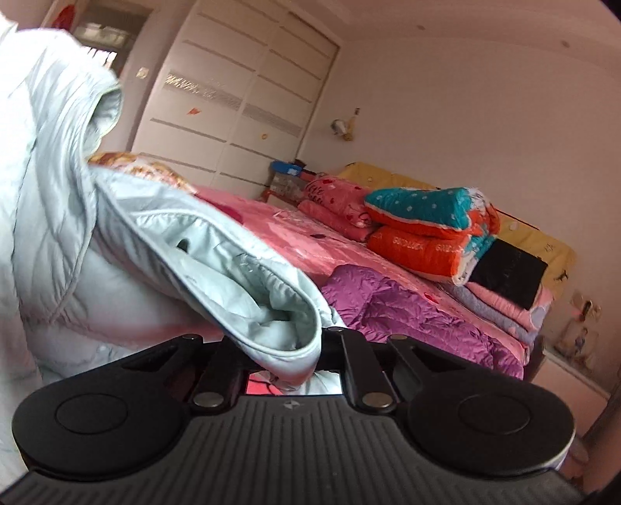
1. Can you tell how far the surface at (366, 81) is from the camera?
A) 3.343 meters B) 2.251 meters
B
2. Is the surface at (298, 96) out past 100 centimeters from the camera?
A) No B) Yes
B
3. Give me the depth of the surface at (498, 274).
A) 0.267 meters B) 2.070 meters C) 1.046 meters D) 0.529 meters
C
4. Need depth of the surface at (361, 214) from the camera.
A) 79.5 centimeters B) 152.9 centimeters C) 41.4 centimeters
B
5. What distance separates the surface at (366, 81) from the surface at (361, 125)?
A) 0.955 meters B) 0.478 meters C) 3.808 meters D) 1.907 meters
B
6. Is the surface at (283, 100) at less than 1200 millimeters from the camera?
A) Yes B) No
B
